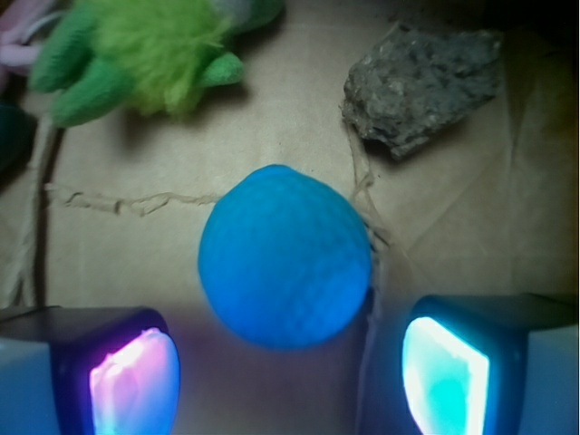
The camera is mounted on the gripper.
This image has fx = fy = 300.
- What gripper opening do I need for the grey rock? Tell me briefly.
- I'd put it at 39 millimeters.
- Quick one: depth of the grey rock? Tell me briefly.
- It's 71 millimeters away.
